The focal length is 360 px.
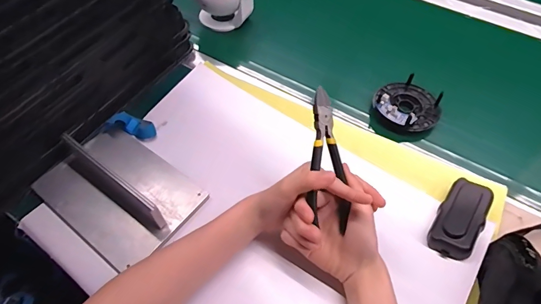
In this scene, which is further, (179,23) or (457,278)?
(179,23)

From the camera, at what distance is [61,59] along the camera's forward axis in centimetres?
44.1

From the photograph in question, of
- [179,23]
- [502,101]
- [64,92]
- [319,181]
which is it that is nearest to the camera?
[319,181]

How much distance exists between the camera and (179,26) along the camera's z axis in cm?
60.1

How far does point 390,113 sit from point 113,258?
429 millimetres

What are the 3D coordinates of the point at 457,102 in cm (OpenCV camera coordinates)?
(49.1, -13.0, 95.2)

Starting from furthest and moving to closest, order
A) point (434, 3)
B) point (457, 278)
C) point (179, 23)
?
point (434, 3) → point (179, 23) → point (457, 278)

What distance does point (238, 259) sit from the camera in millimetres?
421

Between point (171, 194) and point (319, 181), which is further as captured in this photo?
point (171, 194)

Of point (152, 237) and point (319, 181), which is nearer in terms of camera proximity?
point (319, 181)

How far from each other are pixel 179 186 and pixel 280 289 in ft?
0.621

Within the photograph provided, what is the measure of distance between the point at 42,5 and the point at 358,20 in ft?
2.142

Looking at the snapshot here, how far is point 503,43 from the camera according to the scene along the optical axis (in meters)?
0.845

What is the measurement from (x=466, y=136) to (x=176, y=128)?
79.4cm

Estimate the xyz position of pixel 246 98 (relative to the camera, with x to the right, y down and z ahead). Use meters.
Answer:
(-0.043, -0.095, 0.641)

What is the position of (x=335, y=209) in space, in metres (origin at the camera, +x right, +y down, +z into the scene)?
(0.072, 0.064, 0.404)

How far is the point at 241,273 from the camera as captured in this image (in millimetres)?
415

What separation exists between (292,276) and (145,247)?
0.184 m

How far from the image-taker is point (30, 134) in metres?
0.455

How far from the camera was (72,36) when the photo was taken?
0.437m

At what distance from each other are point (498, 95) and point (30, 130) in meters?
0.988

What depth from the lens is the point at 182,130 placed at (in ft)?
1.877

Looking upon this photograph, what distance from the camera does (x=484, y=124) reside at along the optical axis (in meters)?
0.951
